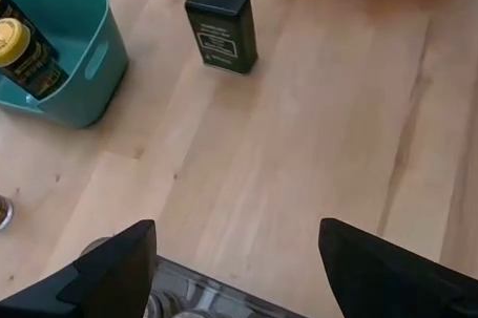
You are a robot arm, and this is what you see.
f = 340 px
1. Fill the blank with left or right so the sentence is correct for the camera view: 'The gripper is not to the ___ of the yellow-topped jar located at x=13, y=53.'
left
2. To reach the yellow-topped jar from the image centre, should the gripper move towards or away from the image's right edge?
away from
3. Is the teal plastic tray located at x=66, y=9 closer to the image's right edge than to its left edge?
no
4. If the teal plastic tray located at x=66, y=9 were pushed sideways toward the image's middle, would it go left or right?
right
